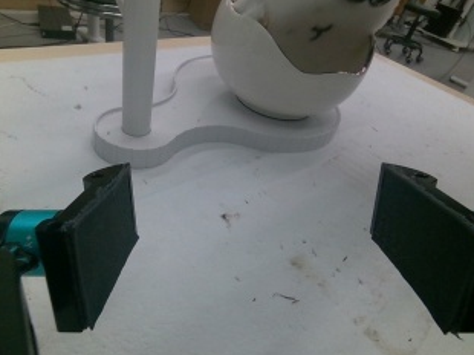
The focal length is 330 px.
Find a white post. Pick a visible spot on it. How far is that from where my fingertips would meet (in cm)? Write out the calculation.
Where the fingertips would meet: pixel (253, 202), depth ~ 11.4 cm
White post: pixel (138, 77), depth ~ 20.9 cm
Ahead = object depth - fingertip depth = 20.9 - 11.4 = 9.5 cm
Right of the fingertips ~ -6.4 cm
Down from the fingertips ~ -7.3 cm
Distance = sqrt(ahead**2 + right**2 + down**2) = sqrt(9.5**2 + (-6.4)**2 + (-7.3)**2) = 13.6 cm
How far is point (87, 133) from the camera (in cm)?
24.4
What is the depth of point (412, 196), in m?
0.088
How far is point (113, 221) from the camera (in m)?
0.086
